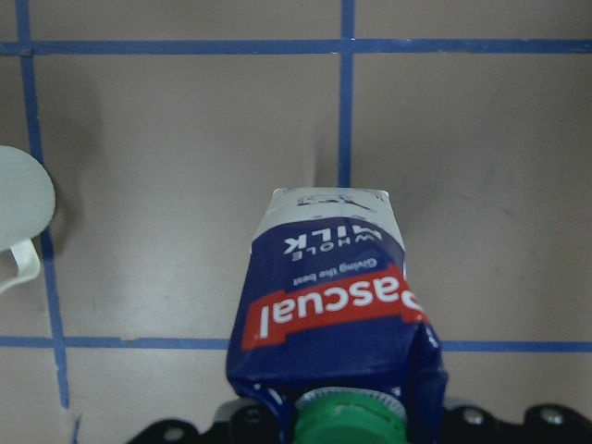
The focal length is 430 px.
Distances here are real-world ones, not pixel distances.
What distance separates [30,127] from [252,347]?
29.6 centimetres

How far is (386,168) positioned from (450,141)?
52 mm

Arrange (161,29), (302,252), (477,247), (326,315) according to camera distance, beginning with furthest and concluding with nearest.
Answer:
1. (477,247)
2. (161,29)
3. (302,252)
4. (326,315)

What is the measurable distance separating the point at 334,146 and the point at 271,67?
0.075m

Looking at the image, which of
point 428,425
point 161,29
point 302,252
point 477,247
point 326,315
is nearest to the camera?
point 428,425

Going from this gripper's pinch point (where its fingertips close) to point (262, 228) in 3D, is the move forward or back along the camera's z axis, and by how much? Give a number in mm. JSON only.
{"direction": "forward", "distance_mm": 46}

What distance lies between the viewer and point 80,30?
315mm

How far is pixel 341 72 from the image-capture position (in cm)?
31.7

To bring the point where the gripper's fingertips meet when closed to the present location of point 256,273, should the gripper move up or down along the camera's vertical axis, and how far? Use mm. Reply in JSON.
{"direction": "up", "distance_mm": 37}

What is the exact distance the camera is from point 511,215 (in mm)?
337

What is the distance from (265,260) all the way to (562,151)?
0.889ft

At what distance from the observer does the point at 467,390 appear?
1.209 feet

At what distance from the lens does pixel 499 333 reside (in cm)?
35.7

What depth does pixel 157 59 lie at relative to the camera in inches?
12.51

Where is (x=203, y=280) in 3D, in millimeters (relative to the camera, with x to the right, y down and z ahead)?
(-78, 48, 353)

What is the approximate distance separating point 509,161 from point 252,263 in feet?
0.798

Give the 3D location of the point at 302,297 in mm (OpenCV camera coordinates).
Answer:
(2, 26, 148)

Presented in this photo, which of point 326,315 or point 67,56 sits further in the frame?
point 67,56

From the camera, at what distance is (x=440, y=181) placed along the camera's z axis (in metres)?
0.332

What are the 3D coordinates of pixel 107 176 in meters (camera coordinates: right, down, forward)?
(-0.149, -0.036, 0.337)

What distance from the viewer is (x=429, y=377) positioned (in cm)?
12.2

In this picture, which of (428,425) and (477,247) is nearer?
(428,425)

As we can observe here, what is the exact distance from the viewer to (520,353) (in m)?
0.360

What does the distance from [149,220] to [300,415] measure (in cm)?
25.8

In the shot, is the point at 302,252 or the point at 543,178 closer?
the point at 302,252

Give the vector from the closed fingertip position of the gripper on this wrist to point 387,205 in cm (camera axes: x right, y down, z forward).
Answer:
(3.7, -6.7, 7.5)

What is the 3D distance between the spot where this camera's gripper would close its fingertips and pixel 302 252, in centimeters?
4.8
